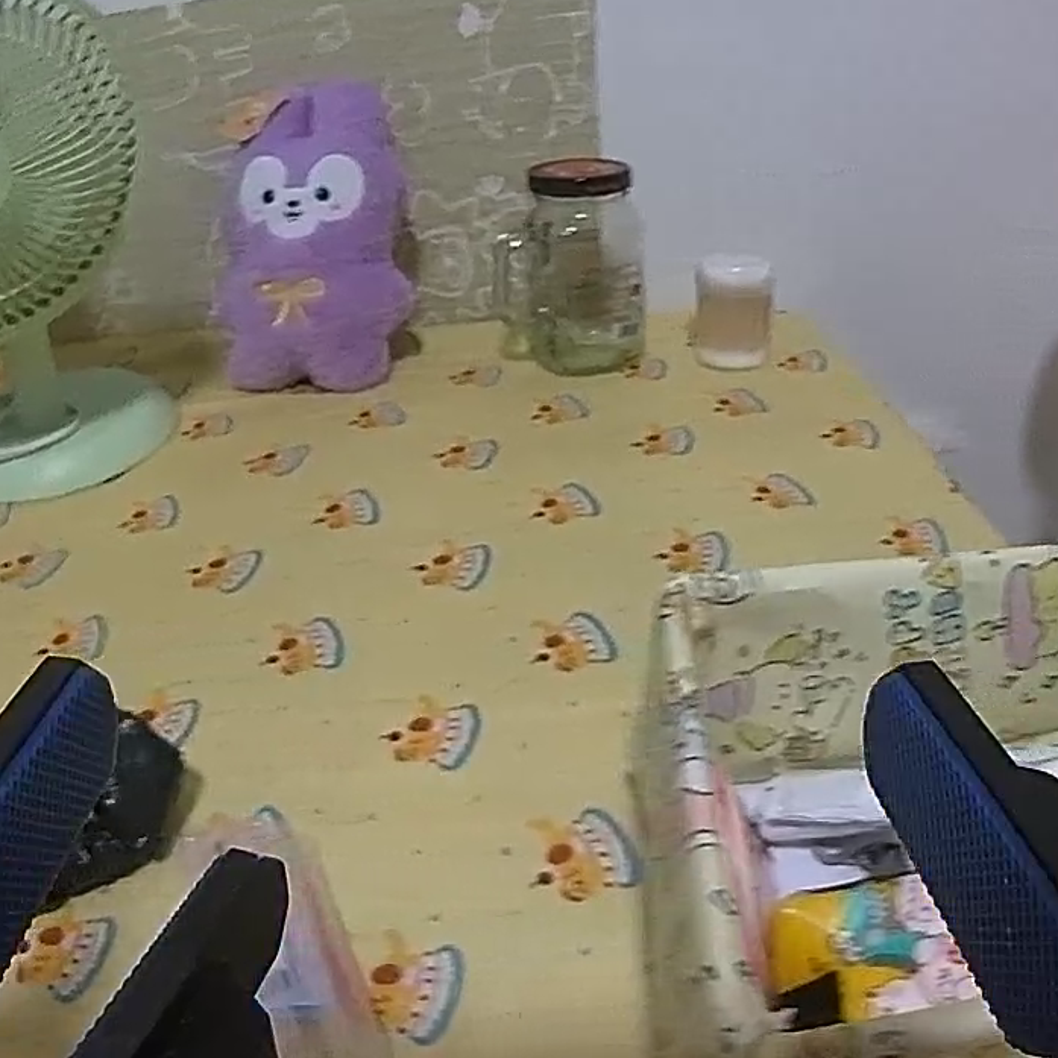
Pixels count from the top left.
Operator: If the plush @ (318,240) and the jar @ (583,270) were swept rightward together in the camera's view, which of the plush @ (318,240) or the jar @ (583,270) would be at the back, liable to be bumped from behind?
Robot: the plush
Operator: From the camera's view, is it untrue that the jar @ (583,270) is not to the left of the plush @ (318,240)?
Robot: no
